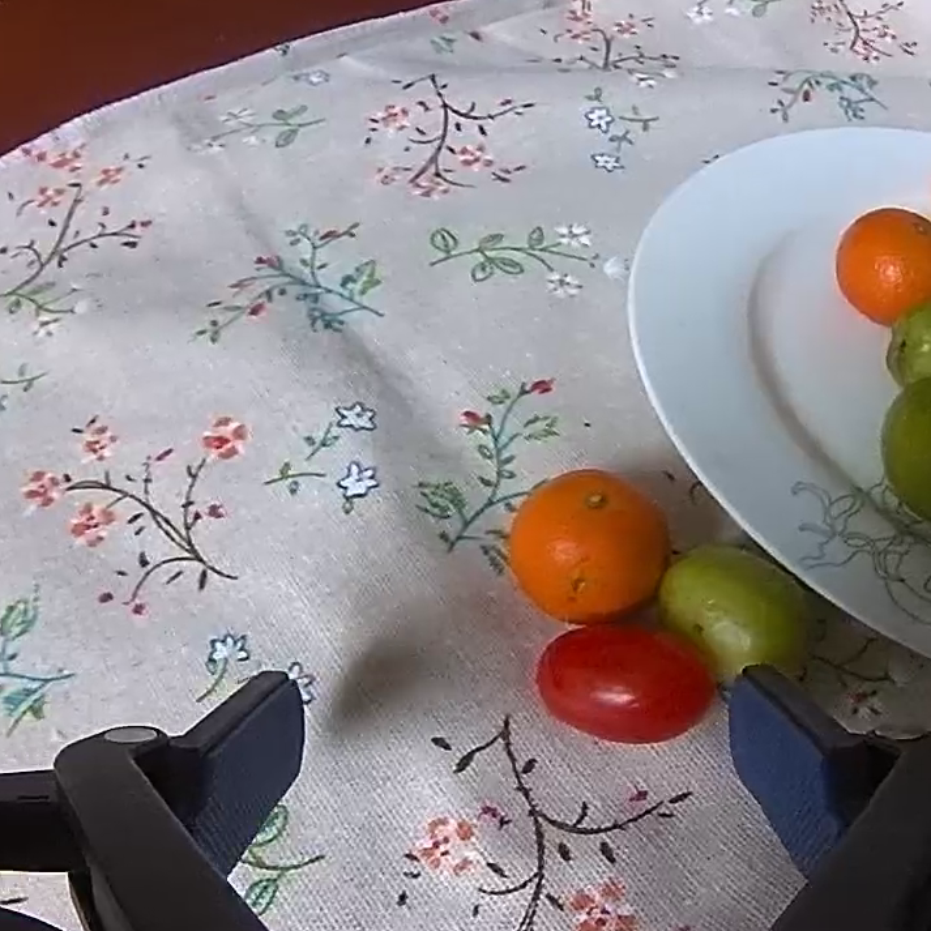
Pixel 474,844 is 0 millimetres above the table.
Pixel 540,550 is 18 millimetres above the table.
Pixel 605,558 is 20 millimetres above the table.
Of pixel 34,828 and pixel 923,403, pixel 923,403 is lower.
